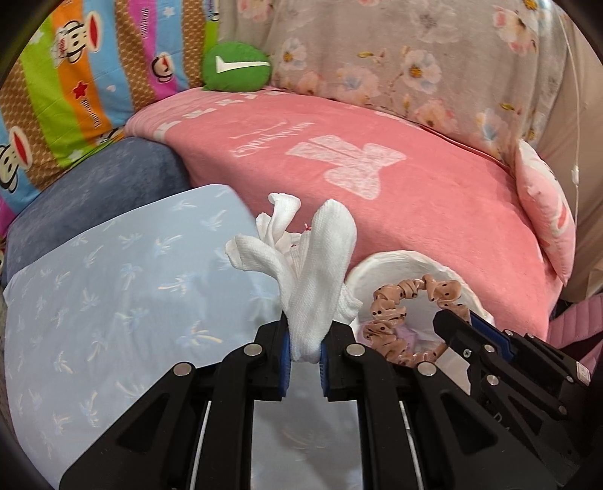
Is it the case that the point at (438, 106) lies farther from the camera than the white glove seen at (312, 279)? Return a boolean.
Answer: true
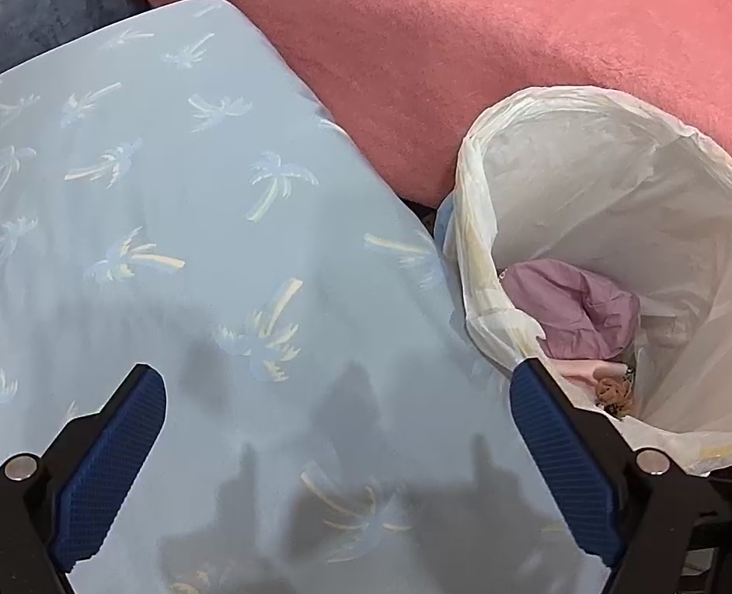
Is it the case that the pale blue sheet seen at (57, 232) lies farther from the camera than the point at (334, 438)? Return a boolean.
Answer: true
